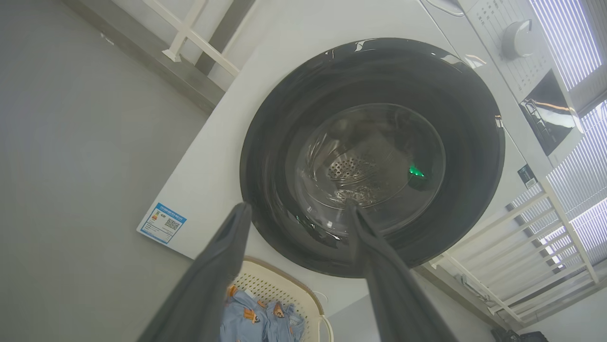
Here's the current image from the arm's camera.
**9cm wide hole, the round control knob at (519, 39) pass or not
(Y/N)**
Y

